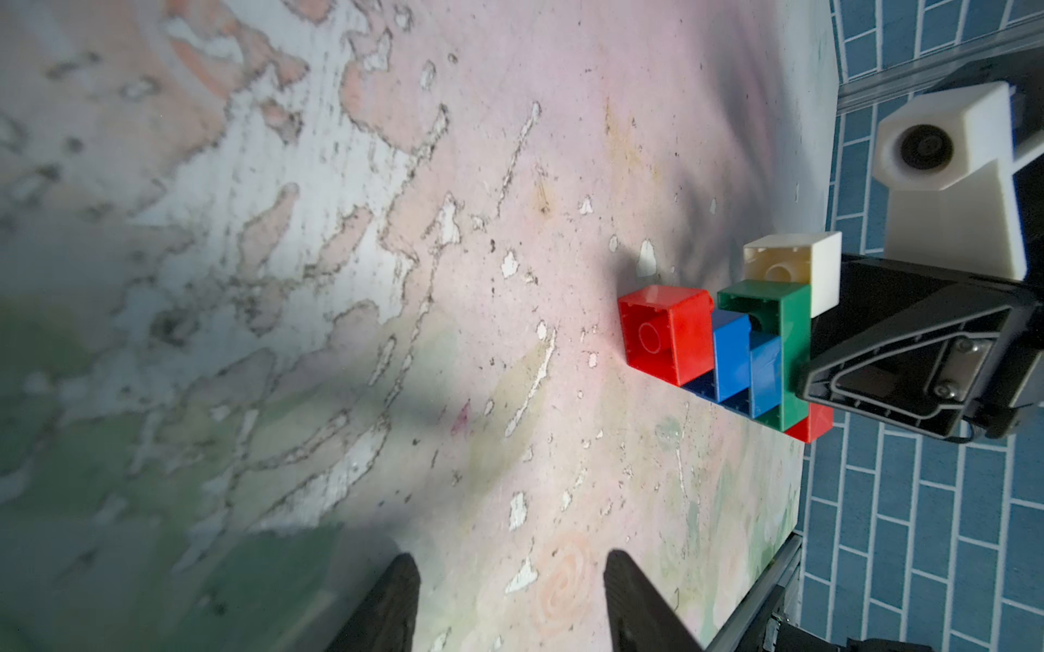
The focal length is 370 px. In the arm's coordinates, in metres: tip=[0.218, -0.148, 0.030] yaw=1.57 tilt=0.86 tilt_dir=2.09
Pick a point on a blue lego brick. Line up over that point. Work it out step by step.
Blue lego brick: at (726, 381)
Spot straight below the gripper: (465, 527)
Error right in the picture: about 0.110 m
Error up in the picture: about 0.032 m
Picture right, in the arm's axes = (cos(yaw), sin(yaw)) = (cos(1.57), sin(1.57)) = (0.001, 1.000)
Picture up, in the arm's axes = (-sin(yaw), cos(yaw)) = (-1.000, 0.001)
Move = error right * picture right + error up * picture up = 0.110 * (0.001, 1.000) + 0.032 * (-1.000, 0.001) = (-0.032, 0.110) m
Goal = tip + move = (0.218, -0.148) + (-0.032, 0.110) = (0.186, -0.038) m
Distance to move = sqrt((-0.032)^2 + 0.110^2) = 0.115 m
Already lined up (within 0.02 m)? 0.115 >= 0.02, so no
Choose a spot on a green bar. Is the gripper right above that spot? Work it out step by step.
Green bar: at (777, 304)
Spot straight below the gripper: (465, 527)
Error right in the picture: about 0.136 m
Error up in the picture: about 0.063 m
Picture right, in the arm's axes = (cos(yaw), sin(yaw)) = (cos(1.57), sin(1.57)) = (0.001, 1.000)
Picture up, in the arm's axes = (-sin(yaw), cos(yaw)) = (-1.000, 0.001)
Move = error right * picture right + error up * picture up = 0.136 * (0.001, 1.000) + 0.063 * (-1.000, 0.001) = (-0.063, 0.136) m
Goal = tip + move = (0.218, -0.148) + (-0.063, 0.136) = (0.155, -0.012) m
Distance to move = sqrt((-0.063)^2 + 0.136^2) = 0.150 m
Lined up (within 0.02 m)? 0.150 >= 0.02, so no
